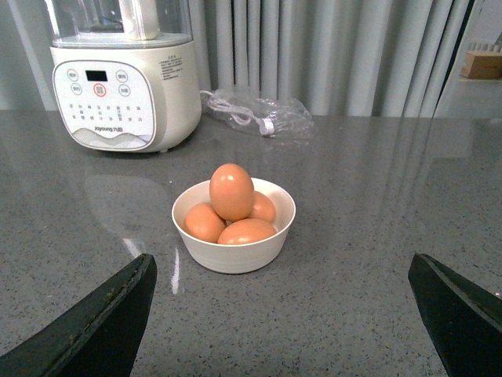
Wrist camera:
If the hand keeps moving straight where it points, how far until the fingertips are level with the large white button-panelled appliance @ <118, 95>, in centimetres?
~37.2 cm
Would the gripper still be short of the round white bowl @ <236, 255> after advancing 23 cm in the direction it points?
no
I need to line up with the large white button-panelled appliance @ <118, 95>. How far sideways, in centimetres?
left by 19.8 cm
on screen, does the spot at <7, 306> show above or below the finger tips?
below
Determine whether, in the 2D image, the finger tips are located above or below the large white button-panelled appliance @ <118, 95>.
below
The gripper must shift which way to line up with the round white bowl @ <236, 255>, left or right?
left
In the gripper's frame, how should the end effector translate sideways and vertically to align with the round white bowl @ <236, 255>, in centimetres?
left by 2.1 cm, down by 10.9 cm
